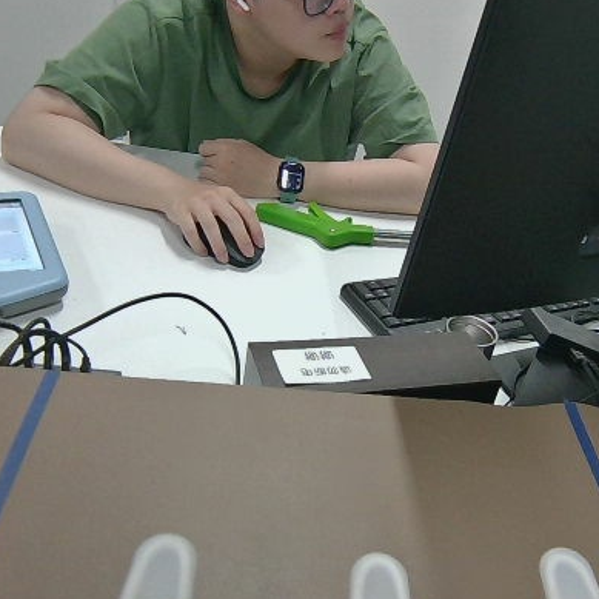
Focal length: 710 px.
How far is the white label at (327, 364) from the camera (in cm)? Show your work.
Actual span ~ 7.8 cm
Opposite edges: (278, 367), (363, 362)
Span in pixels = sqrt((363 - 278)**2 + (367 - 362)**2) = 85 px
Depth = focal length * actual span / span in pixels = 710 * 7.8 / 85 = 65.2 cm
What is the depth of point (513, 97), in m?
0.499
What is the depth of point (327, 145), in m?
1.140
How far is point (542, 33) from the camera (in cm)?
47.6
